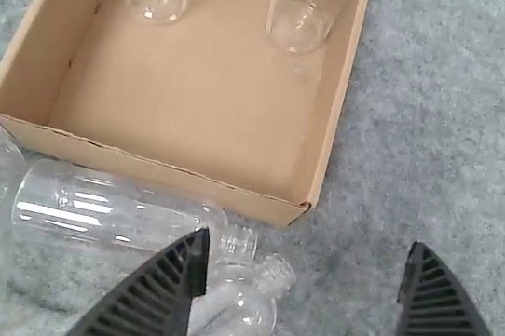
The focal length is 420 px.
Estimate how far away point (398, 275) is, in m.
0.235
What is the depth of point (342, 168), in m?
0.254
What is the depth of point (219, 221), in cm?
23.2
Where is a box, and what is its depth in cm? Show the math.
Pixel: (135, 162)
Edges: (26, 15), (343, 95)
Size in pixels = √((343 - 26)² + (95 - 15)²) = 327 px
Actual size ≈ 16.2 cm
Depth = focal length · actual size / size in pixels = 420 · 16.2 / 327 = 20.8 cm
